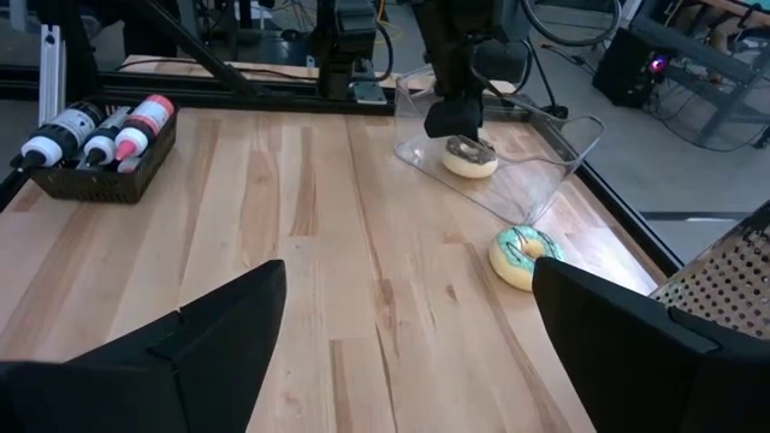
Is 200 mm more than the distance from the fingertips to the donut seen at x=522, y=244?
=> nope
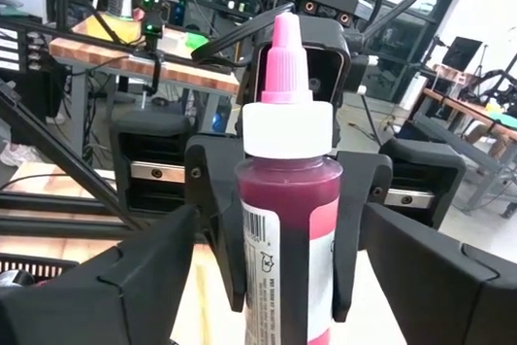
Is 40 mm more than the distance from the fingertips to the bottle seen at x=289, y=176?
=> yep
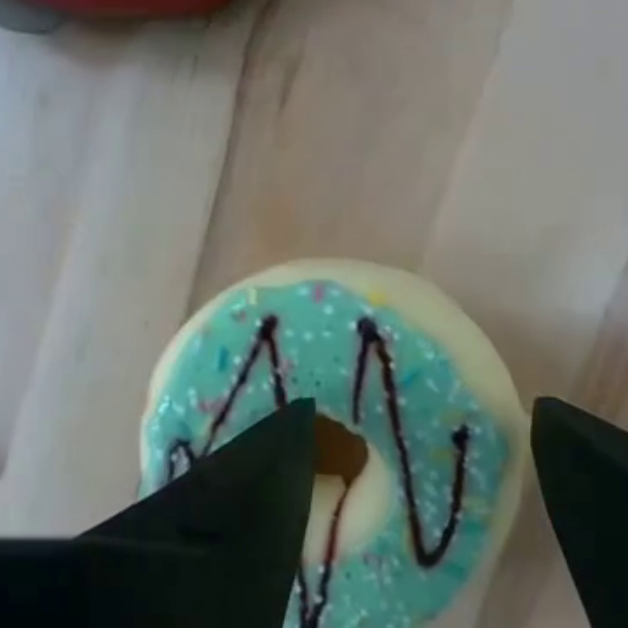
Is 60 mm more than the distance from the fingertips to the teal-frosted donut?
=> yep
